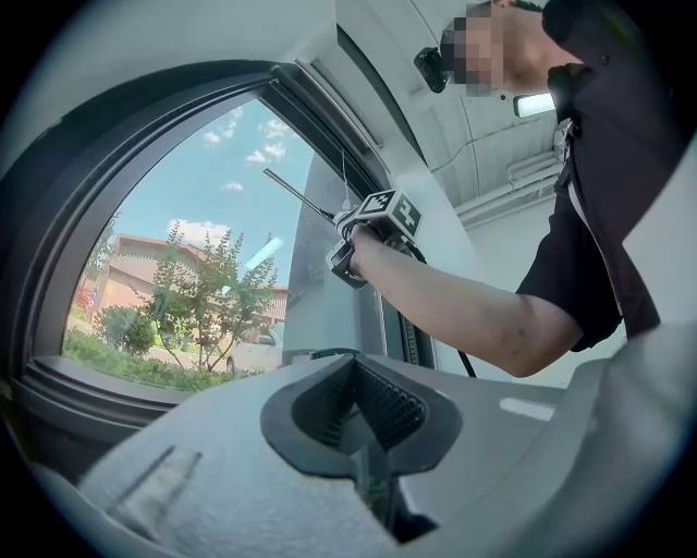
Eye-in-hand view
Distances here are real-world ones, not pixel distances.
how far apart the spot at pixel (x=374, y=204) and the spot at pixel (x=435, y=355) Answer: 18.7in
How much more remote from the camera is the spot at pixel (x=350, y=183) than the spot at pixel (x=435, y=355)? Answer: 9.7in
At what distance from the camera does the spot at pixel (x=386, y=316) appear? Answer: 20.9in
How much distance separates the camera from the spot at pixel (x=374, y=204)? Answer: 9.6in
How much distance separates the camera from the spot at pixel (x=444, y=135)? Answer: 47.2in
